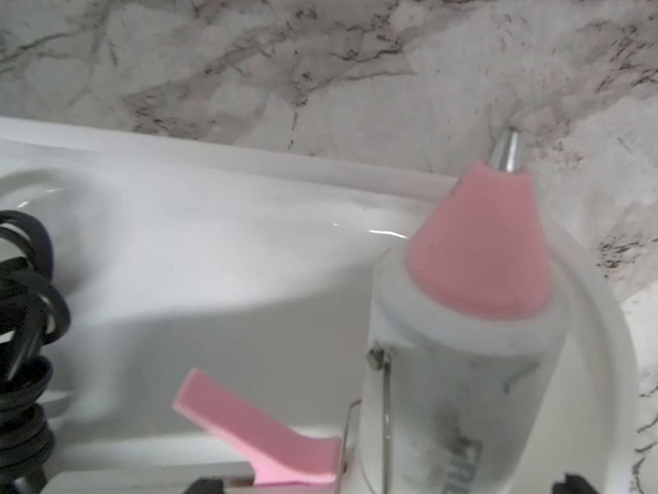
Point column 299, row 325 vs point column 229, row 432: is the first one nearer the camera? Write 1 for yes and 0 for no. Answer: 0
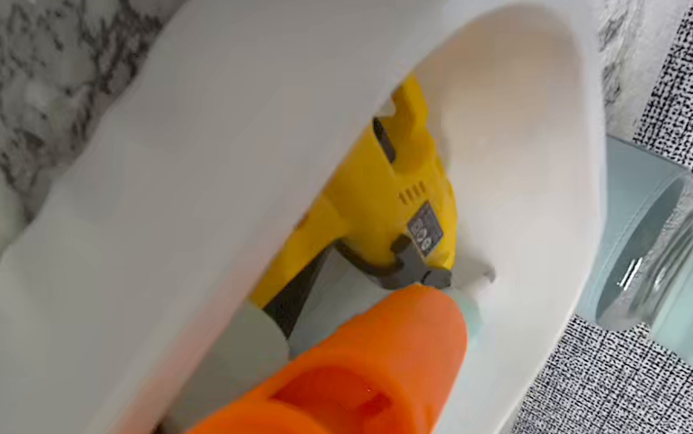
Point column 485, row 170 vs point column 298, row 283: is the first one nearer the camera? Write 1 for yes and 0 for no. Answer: 0
